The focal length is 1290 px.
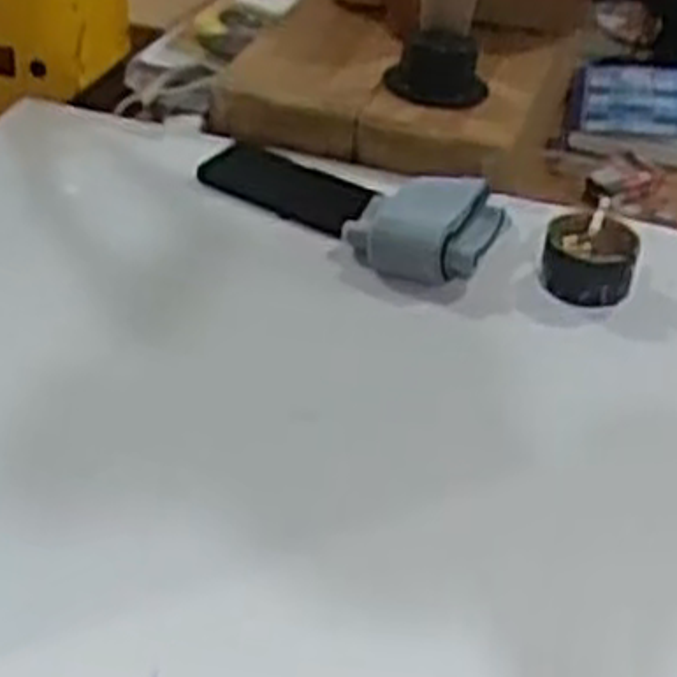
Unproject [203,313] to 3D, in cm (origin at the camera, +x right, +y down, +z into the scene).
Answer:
(-11.3, -2.0, 109.4)

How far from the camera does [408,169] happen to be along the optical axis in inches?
47.86

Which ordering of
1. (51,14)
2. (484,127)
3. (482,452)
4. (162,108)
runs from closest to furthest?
(482,452), (484,127), (51,14), (162,108)

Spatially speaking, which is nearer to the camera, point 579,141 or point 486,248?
point 486,248

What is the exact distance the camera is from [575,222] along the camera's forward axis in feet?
3.537

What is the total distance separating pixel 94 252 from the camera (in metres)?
1.153

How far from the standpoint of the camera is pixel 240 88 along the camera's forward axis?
1.356 meters

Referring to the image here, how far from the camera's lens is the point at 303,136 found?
50.39 inches

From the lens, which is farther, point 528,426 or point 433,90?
point 433,90

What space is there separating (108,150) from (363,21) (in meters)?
0.444

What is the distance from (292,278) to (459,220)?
14.9 cm

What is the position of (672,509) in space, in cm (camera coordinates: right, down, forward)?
(25.4, 12.9, 96.1)

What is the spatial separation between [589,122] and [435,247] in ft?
1.561

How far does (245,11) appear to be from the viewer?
1.781 metres

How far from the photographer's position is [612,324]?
41.87 inches

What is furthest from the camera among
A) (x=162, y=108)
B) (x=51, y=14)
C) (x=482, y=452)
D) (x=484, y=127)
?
(x=162, y=108)

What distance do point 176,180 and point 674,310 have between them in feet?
1.537

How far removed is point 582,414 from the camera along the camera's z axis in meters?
1.012

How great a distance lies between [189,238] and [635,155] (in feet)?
1.938

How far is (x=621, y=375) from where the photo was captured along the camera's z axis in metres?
1.036

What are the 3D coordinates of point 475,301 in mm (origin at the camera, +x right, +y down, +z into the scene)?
(113, -30, 1058)

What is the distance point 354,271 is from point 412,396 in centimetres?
13.2

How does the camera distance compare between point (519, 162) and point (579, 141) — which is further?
point (579, 141)
